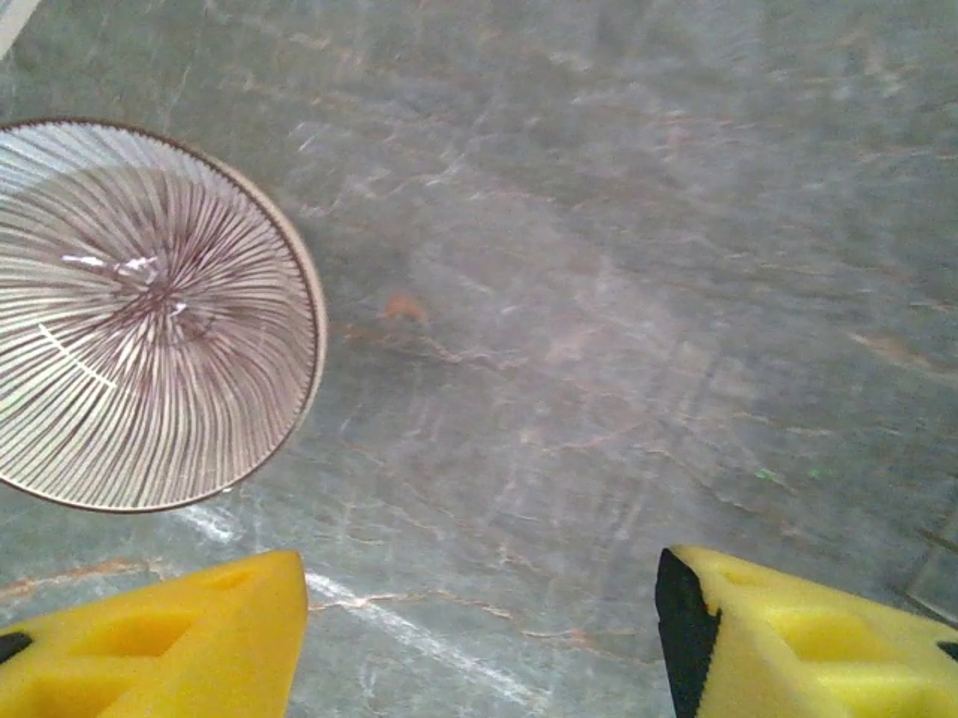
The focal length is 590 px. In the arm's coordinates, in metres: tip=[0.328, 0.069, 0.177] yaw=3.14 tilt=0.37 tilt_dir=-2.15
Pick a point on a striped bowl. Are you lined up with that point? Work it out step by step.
Striped bowl: pixel (135, 316)
Spot straight below the gripper: (402, 389)
Offset right in the image ≈ -0.094 m
Offset up in the image ≈ 0.037 m
Image right, in the arm's axes = (cos(yaw), sin(yaw)) = (cos(3.14), sin(3.14)) = (-1.000, 0.002)
Image up, in the arm's axes = (-sin(yaw), cos(yaw)) = (-0.002, -1.000)
Move = offset right × image right + offset up × image up = -0.094 × (-1.000, 0.002) + 0.037 × (-0.002, -1.000) = (0.094, -0.037) m
Target = tip + move = (0.328, 0.069) + (0.094, -0.037) = (0.422, 0.032) m
Length of the move = √(0.094² + (-0.037)²) = 0.101 m
Lined up (within 0.02 m)? 0.101 ≥ 0.02, so no
